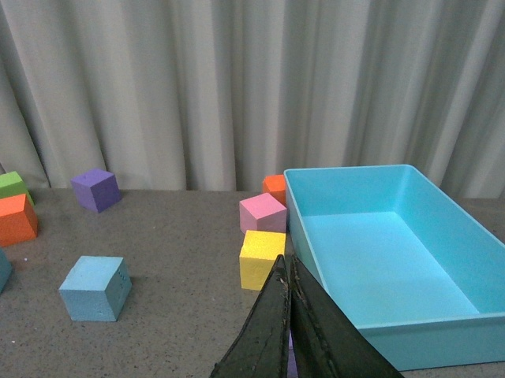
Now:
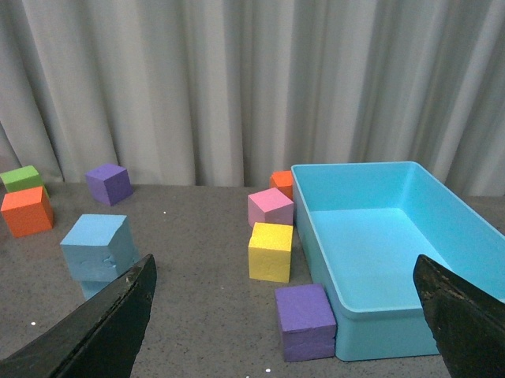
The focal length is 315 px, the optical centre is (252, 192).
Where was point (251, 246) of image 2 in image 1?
[242, 255]
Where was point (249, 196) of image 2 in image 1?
[241, 202]
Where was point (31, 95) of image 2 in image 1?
[13, 99]
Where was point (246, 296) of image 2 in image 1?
[238, 307]
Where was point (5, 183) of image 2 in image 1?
out of view
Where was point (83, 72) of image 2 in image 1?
[67, 75]
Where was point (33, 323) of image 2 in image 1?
[13, 341]
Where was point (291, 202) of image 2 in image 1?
[284, 208]
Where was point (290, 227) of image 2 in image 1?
[283, 234]
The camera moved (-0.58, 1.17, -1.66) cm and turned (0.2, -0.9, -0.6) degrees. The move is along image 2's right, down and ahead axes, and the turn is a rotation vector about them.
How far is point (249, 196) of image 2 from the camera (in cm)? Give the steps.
Same point in image 1: (241, 202)
Lens distortion: small
Without the rotation = (241, 202) rotated by (-0.2, 0.9, 0.6) degrees = (246, 203)
Parallax in y = 203 - 196 = 7 px, too small to triangulate
Depth by eye: about 55.9 cm
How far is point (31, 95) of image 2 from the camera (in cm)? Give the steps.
Same point in image 1: (13, 99)
Lens distortion: small
Without the rotation = (13, 99) rotated by (-0.2, 0.9, 0.6) degrees = (22, 99)
Parallax in x = 22 - 31 = -9 px, too small to triangulate
Depth by eye: about 64.3 cm
